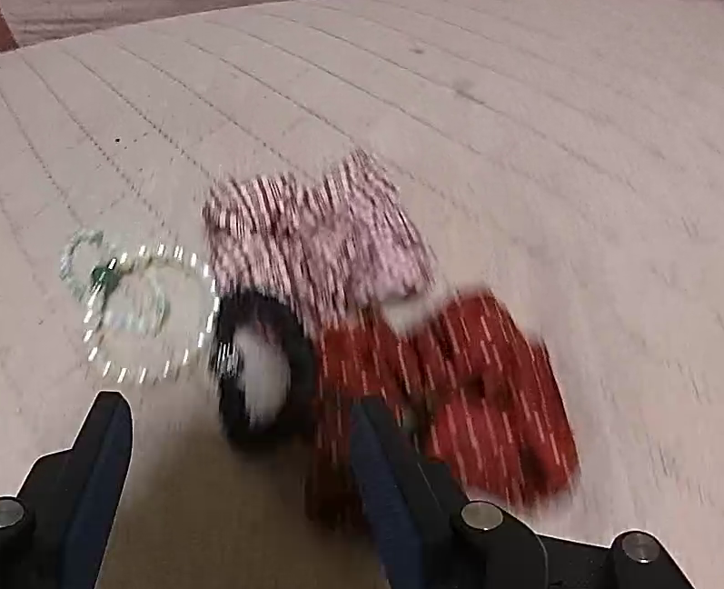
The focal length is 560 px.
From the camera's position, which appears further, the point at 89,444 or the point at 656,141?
the point at 656,141

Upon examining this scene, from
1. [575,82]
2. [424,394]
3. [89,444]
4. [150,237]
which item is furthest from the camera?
[575,82]

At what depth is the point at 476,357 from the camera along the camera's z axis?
0.585 feet

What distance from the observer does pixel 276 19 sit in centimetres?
38.5

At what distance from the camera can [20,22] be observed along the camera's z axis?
428 mm

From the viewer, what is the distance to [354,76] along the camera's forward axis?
1.053ft

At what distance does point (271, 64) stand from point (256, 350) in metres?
0.212

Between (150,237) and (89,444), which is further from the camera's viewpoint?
(150,237)

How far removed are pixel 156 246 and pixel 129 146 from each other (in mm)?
87

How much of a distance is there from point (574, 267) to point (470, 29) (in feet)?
0.690

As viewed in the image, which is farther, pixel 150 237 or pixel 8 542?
pixel 150 237

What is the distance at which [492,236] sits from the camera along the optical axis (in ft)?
0.788

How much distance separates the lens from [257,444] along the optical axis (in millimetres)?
193

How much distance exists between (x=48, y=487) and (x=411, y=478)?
61 mm

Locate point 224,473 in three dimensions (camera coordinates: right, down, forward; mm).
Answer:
(-46, 64, 187)

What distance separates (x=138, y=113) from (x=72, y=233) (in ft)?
0.335

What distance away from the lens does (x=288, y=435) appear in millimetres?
192

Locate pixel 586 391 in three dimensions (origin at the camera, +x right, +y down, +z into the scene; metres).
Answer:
(0.085, 0.036, 0.195)

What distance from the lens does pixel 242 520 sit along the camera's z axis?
176 mm

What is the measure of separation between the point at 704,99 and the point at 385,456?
330 millimetres

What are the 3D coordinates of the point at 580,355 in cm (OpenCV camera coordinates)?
(8.5, 2.4, 20.4)

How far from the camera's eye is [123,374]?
0.211 metres

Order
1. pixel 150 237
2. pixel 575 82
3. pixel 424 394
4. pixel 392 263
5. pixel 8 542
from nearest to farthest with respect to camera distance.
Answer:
pixel 8 542
pixel 424 394
pixel 392 263
pixel 150 237
pixel 575 82
